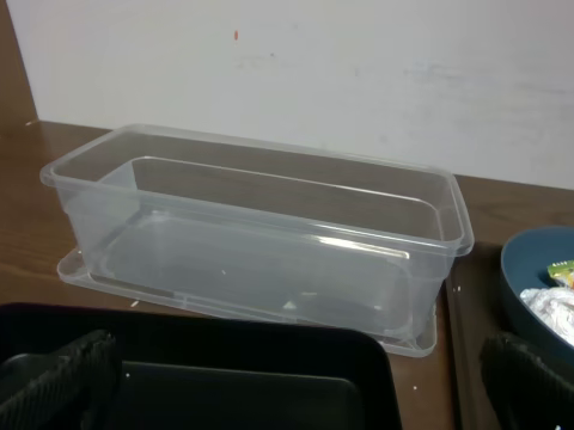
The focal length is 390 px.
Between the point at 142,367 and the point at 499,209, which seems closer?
the point at 142,367

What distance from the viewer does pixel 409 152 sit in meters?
0.57

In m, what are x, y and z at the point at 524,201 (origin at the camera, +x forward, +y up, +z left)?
(0.516, 0.019, -0.324)

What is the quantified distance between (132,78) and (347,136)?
1.110ft

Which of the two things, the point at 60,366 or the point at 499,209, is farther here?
the point at 499,209

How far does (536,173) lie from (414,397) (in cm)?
44.6

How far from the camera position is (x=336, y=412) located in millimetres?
250

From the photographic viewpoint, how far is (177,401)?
252mm

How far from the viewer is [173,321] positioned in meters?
0.26

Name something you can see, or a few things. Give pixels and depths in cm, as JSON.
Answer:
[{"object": "black tray", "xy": [215, 382], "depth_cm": 26.5}]

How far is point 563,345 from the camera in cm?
24.3

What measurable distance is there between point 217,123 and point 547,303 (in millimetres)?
491

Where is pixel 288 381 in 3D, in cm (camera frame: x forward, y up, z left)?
(26.8, -11.5, -0.1)

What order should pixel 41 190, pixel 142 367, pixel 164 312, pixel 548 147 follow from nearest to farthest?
pixel 142 367 < pixel 164 312 < pixel 41 190 < pixel 548 147

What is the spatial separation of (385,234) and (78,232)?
0.25 meters

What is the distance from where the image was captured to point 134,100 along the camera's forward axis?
0.61 metres

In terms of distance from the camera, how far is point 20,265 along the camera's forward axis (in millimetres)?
358

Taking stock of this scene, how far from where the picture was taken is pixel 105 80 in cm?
60.6
